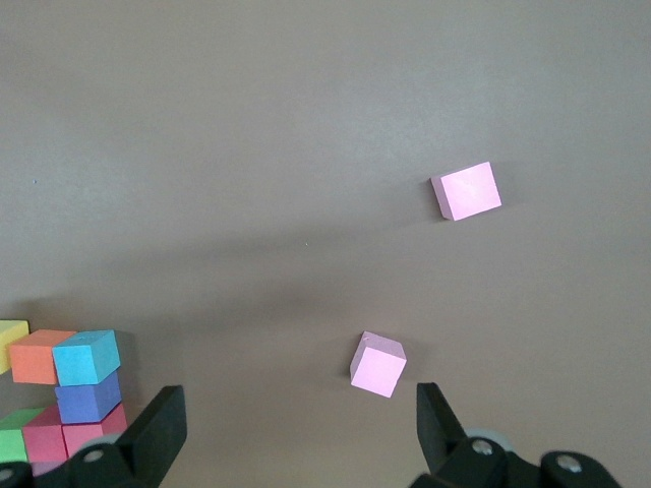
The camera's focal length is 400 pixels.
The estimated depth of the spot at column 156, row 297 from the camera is 60.3cm.
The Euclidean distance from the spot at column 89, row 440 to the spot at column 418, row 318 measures 52.3cm.
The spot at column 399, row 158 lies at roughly 54.9cm from the camera.
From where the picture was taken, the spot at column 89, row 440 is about 57.9cm away.
